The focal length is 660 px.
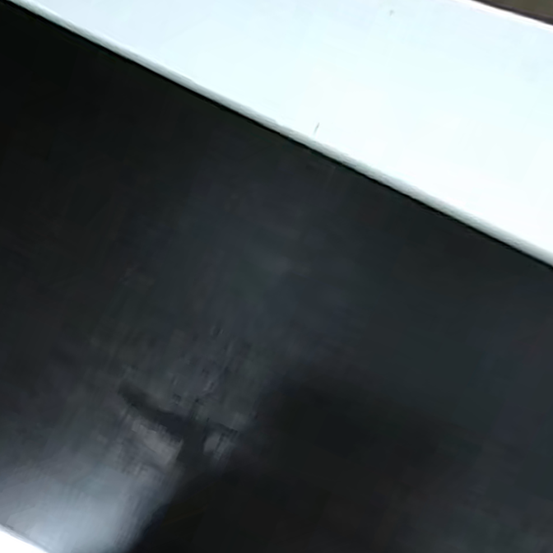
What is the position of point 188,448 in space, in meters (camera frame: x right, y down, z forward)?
(-0.067, 0.132, 0.485)

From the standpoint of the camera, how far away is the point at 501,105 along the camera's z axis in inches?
31.97

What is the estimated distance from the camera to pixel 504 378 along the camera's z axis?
22.30 inches

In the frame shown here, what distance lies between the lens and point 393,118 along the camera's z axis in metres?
0.822

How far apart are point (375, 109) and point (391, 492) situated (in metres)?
0.441

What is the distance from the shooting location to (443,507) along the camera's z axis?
1.758 feet

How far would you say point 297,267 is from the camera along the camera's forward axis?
0.569 metres

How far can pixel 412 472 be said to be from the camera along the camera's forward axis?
556 mm

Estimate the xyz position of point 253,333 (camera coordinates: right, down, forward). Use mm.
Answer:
(-21, 49, 530)

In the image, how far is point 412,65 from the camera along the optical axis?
0.810 m

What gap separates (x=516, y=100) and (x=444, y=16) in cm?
11.5

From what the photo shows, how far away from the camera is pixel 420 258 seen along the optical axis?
604 millimetres

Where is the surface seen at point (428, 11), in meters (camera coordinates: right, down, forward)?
(0.141, -0.255, 0.799)

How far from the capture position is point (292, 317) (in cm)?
54.1
